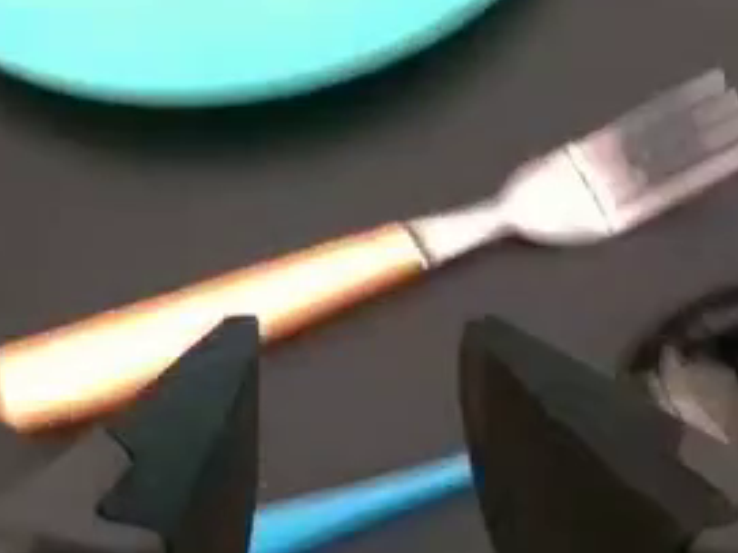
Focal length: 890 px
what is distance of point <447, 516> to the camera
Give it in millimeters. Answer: About 209 mm
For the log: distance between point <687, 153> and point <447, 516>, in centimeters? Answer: About 11.4 cm
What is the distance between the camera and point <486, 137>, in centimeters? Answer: About 24.5 cm
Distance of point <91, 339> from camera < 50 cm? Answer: Yes
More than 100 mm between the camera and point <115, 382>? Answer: Yes
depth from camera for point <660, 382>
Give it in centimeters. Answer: About 21.6 cm
